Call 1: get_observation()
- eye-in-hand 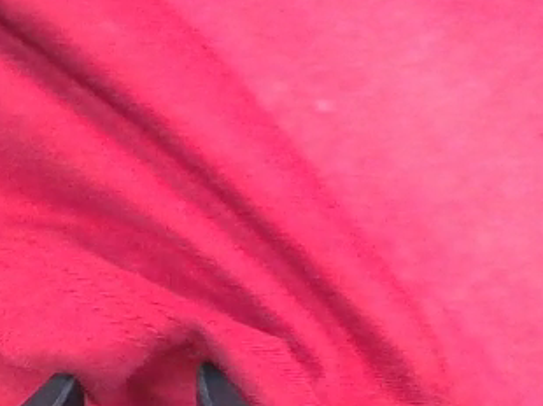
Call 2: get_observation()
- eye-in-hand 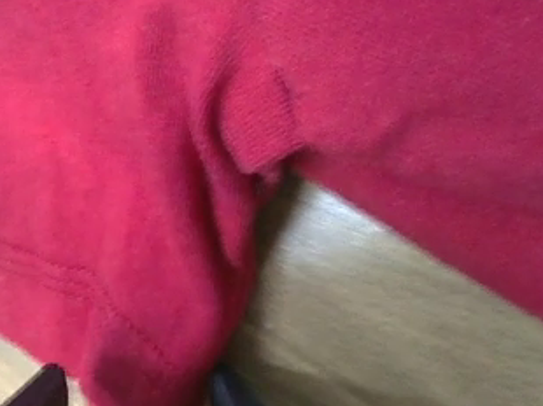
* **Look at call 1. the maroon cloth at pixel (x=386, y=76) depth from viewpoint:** 166 mm
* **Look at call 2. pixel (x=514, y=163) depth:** 94 mm
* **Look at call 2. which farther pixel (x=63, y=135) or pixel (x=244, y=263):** pixel (x=63, y=135)
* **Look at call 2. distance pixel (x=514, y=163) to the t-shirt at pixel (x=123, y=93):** 70 mm
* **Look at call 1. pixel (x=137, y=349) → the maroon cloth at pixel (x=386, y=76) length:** 83 mm
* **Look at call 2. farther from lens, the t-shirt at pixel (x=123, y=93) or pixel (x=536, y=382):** the t-shirt at pixel (x=123, y=93)
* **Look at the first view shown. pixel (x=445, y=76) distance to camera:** 167 mm
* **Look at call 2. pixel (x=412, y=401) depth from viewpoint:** 118 mm
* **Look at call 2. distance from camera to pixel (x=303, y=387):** 130 mm
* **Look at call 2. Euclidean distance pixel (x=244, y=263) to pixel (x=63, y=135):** 54 mm
